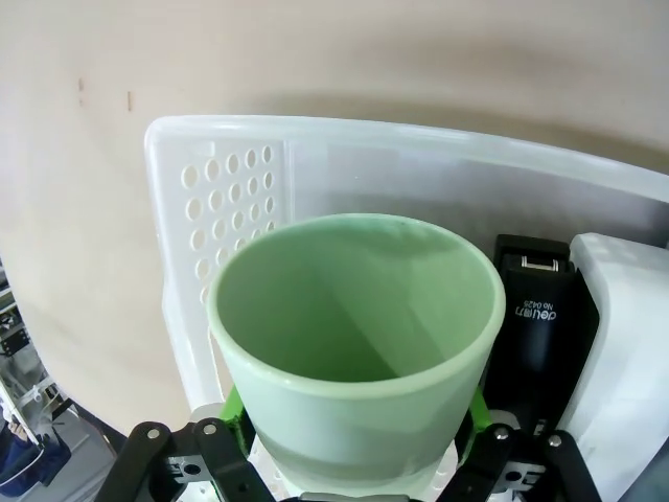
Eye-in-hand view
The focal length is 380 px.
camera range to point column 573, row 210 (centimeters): 14
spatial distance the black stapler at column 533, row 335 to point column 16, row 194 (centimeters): 47
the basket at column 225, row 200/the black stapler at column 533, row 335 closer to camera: black stapler
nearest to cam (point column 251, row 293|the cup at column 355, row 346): point column 251, row 293
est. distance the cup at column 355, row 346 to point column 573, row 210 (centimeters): 11
